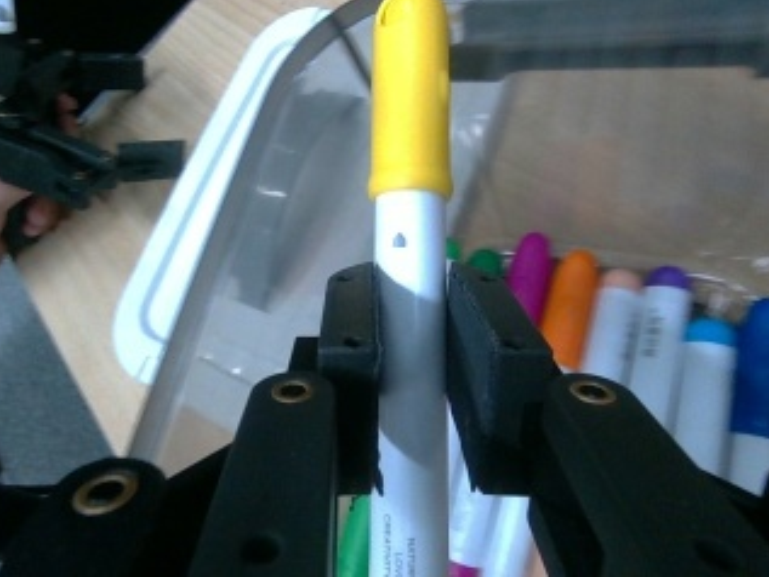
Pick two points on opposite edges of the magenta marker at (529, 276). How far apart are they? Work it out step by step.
Real size ≈ 1.7 cm
Edges: (507, 272), (550, 281)
Apparent size = √((550 - 507)² + (281 - 272)²) = 44 px
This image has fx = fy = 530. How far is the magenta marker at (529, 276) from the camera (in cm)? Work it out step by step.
Distance = focal length × real size / apparent size = 530 × 1.7 / 44 = 20.5 cm
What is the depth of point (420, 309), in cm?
9.0
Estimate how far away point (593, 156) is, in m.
0.234
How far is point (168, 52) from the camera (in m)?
0.386
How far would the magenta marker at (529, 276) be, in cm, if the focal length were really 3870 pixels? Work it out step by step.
Distance = focal length × real size / apparent size = 3870 × 1.7 / 44 = 149.5 cm
